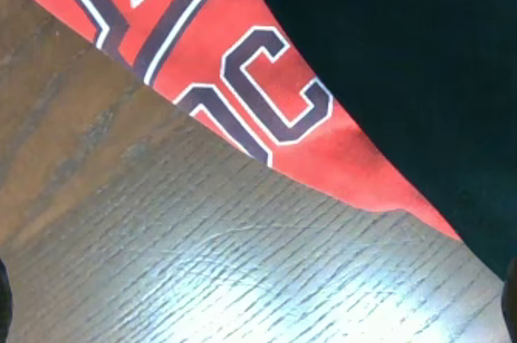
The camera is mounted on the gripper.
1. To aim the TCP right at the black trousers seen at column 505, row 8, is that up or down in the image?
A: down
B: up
B
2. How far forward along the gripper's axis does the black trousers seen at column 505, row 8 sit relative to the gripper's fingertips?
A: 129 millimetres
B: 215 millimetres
A
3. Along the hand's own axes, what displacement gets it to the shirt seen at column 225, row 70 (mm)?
12 millimetres to the left / 2 millimetres up / 122 millimetres forward.
